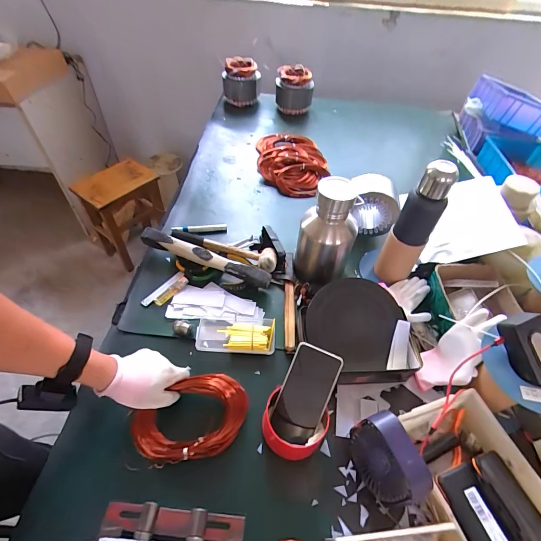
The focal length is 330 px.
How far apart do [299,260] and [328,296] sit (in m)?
0.138

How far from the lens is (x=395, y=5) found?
1407mm

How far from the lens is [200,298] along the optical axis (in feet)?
2.396

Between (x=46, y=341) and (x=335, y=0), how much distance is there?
1.681 metres

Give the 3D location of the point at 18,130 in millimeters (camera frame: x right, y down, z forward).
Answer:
(-1150, -640, 1494)

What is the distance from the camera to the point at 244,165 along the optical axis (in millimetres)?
1079

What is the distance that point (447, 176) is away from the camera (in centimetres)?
59.0

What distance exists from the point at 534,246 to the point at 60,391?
940mm

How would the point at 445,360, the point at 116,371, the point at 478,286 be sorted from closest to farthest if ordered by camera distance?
the point at 116,371, the point at 445,360, the point at 478,286

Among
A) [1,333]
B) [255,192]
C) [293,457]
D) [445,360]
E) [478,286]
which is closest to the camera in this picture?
[1,333]

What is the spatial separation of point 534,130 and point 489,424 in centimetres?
109.1

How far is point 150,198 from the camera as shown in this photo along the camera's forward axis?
165.2 cm

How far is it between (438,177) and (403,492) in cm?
51.2

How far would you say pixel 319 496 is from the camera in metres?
0.515

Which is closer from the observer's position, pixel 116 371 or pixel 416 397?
pixel 116 371

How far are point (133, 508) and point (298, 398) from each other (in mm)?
294

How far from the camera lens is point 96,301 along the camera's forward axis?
1.814 m

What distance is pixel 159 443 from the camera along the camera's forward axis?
0.527 metres

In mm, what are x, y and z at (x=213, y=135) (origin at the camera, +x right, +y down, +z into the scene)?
(-200, -474, 1148)

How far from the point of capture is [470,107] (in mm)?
1222

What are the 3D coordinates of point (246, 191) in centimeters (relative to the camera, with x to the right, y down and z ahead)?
(-7.5, -24.3, 101.0)

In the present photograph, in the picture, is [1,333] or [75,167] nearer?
[1,333]
